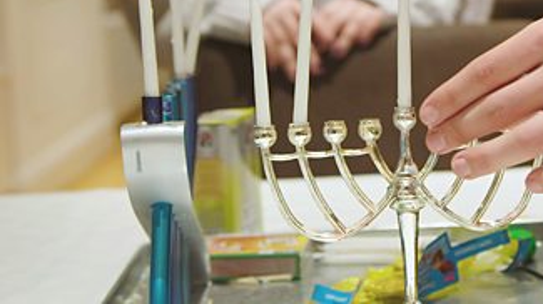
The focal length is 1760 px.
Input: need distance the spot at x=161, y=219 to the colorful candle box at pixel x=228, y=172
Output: Around 17.3 cm.
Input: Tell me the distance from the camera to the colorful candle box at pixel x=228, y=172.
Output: The camera is 123.2 cm from the colorful candle box at pixel x=228, y=172.
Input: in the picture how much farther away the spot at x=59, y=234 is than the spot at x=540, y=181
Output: Roughly 35.0 cm farther from the camera.
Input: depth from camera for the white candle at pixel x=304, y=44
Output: The camera is 98.1 cm from the white candle at pixel x=304, y=44.
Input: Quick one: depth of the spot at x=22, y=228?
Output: Estimated at 134.2 cm.
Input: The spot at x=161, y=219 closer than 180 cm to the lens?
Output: yep
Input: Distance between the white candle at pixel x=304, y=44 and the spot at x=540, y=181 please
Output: roughly 15.2 cm
